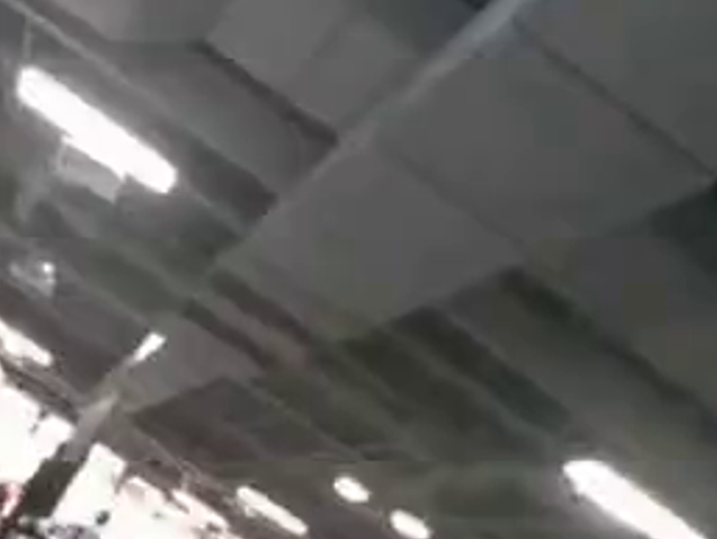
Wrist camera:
| the spot at (584, 99) distance from viewpoint | 3.38 m |
| the spot at (528, 54)/the spot at (698, 20) farther from lens | the spot at (528, 54) |
| shallower of the spot at (645, 180) and the spot at (682, 230) | the spot at (645, 180) |
| measured depth of the spot at (676, 76) | 3.07 m |
